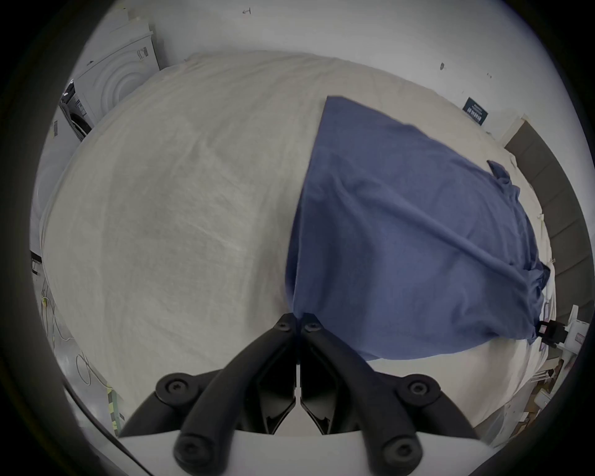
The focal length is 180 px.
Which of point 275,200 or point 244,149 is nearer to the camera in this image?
point 275,200

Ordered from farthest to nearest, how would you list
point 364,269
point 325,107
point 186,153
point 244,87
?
point 244,87
point 325,107
point 186,153
point 364,269

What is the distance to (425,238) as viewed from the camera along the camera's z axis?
0.502 feet

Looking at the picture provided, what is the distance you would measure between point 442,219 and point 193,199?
0.904 ft

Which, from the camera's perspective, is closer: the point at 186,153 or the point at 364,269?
the point at 364,269

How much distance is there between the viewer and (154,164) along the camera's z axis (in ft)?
0.54

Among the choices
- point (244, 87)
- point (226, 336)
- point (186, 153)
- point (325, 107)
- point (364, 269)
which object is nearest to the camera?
point (226, 336)

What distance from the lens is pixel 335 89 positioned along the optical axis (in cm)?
26.3

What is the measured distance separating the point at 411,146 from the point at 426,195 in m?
0.09

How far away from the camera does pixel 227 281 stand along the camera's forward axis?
12.7 cm

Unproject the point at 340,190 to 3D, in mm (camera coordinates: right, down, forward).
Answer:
(40, -46, 158)

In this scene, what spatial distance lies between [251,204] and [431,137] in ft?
1.16

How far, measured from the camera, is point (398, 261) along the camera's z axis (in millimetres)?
142

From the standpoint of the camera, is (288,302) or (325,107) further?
(325,107)

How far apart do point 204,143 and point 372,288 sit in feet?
0.80

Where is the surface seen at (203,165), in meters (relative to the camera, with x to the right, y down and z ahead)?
(-0.104, -0.080, 0.165)

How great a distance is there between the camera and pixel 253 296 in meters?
0.12

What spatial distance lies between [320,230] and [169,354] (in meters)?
0.17

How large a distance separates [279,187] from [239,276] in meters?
0.09

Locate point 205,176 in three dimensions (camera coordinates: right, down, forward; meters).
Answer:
(-0.096, -0.065, 0.160)

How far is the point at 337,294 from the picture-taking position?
131 mm

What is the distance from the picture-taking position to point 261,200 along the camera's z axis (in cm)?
15.3

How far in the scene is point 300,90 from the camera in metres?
0.24
